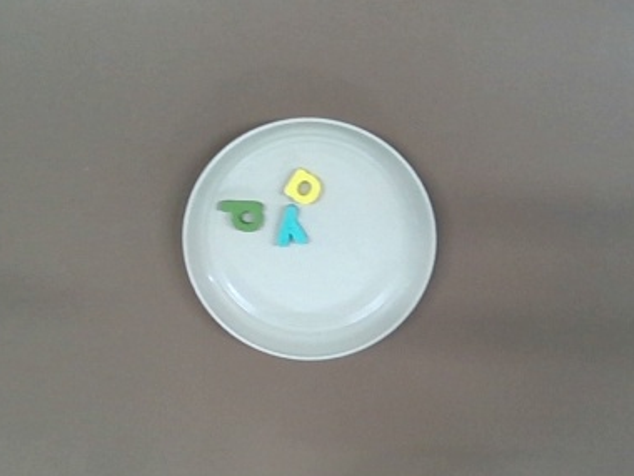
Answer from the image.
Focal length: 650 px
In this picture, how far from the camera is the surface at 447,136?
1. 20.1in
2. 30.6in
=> 1
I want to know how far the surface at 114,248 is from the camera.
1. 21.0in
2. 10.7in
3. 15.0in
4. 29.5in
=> 1
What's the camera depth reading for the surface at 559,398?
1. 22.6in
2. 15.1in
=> 1
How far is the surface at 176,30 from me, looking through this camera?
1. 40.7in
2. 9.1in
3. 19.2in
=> 3
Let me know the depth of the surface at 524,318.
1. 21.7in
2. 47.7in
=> 1
